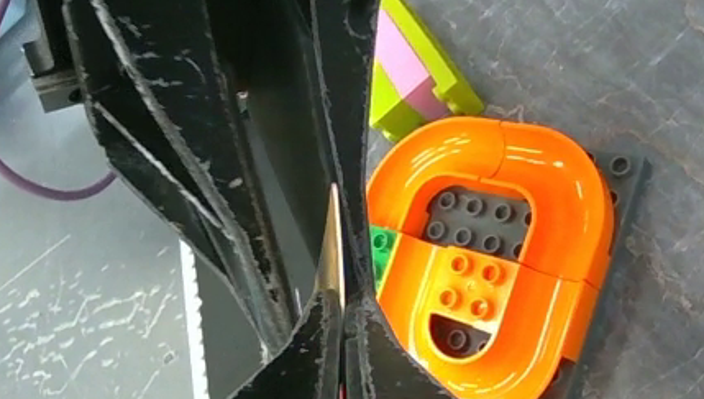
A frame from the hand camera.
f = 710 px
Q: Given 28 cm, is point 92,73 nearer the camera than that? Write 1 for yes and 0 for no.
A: 1
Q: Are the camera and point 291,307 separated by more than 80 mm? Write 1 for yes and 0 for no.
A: 1
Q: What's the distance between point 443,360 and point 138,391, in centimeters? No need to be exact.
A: That's roughly 24 cm.
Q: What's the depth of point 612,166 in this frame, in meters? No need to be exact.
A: It's 0.31 m away.
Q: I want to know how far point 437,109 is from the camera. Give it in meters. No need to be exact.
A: Maybe 0.38 m.
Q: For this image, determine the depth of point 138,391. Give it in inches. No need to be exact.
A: Its depth is about 18 in.
